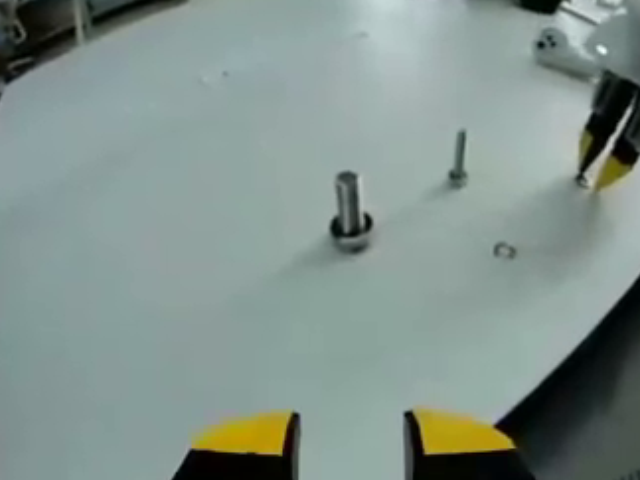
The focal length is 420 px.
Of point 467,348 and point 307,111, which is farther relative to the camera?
point 307,111

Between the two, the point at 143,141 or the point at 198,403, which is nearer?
the point at 198,403

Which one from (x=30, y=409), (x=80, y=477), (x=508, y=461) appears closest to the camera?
(x=508, y=461)

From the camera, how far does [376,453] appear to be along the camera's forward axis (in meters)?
0.241

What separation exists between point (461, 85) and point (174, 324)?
0.462 metres

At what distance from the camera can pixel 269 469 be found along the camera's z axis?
3.19 inches

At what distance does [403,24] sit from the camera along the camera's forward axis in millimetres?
695

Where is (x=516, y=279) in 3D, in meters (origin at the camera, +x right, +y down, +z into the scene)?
(0.159, 0.033, 0.312)

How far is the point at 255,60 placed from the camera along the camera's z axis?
2.093ft

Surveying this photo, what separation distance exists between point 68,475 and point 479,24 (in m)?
0.887

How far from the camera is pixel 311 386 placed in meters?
0.277

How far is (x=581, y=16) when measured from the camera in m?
0.734

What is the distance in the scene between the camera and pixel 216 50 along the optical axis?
696mm

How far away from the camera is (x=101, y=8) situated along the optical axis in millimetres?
3997

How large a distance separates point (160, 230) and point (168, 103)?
270 mm

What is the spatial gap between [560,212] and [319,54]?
1.474ft

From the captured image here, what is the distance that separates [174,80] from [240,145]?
0.866 ft

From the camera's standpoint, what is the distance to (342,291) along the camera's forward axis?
0.326 meters

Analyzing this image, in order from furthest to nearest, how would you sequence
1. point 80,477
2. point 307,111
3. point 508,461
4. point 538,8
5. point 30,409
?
point 538,8 > point 307,111 > point 30,409 > point 80,477 > point 508,461

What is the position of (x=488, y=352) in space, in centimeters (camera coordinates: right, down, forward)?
(12.0, 8.1, 27.5)

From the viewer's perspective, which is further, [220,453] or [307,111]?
[307,111]

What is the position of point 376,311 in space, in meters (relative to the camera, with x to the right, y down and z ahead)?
(0.042, 0.054, 0.310)

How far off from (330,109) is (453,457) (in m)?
0.471
